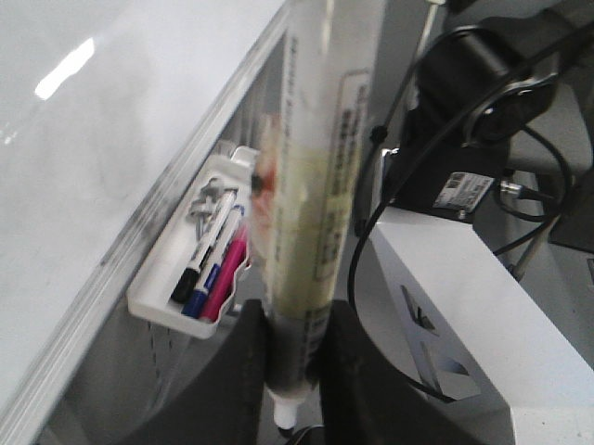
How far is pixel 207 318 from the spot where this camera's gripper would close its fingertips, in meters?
0.313

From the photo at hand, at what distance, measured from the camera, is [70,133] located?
0.813 feet

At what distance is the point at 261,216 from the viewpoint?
97 mm

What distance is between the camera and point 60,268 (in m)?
0.228

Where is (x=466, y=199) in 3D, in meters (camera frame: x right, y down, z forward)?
(0.164, -0.004, 0.446)

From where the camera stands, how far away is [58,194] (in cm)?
23.5

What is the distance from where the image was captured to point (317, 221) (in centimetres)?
7.5

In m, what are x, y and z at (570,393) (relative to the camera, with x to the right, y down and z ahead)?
(0.231, 0.161, 0.391)

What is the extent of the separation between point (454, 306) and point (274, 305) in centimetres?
38.2

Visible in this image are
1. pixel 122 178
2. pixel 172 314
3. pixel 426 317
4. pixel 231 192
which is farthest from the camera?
pixel 231 192

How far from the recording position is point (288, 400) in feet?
0.337

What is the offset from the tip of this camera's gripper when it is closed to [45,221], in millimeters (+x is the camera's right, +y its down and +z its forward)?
(-123, -25, 109)

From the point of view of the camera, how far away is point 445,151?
0.401 meters

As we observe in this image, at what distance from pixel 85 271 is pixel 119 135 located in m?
0.084

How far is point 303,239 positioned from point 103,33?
25.9 centimetres

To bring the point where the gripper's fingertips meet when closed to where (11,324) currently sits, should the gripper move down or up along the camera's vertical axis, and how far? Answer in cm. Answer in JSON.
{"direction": "down", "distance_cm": 2.0}

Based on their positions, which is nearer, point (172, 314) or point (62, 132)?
point (62, 132)

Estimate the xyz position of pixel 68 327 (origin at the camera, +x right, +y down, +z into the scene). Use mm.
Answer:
(-110, 60, 222)

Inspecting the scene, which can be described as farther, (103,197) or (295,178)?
(103,197)

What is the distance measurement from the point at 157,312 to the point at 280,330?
334 mm

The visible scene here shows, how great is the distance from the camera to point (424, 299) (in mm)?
444

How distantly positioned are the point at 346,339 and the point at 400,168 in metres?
0.358

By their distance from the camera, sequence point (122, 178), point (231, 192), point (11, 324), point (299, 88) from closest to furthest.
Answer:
point (299, 88) → point (11, 324) → point (122, 178) → point (231, 192)

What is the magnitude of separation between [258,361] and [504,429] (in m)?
0.384

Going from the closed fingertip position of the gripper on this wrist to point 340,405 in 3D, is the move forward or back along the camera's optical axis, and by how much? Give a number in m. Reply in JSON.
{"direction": "back", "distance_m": 0.033}

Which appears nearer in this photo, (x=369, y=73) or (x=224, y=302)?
(x=369, y=73)

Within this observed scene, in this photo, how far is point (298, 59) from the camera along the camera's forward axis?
0.064m
